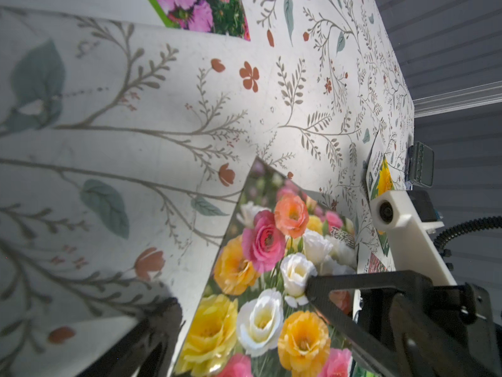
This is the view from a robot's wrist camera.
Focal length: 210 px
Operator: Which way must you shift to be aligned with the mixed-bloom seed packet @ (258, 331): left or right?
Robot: left
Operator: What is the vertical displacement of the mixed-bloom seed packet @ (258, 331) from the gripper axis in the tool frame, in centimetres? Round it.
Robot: 4 down
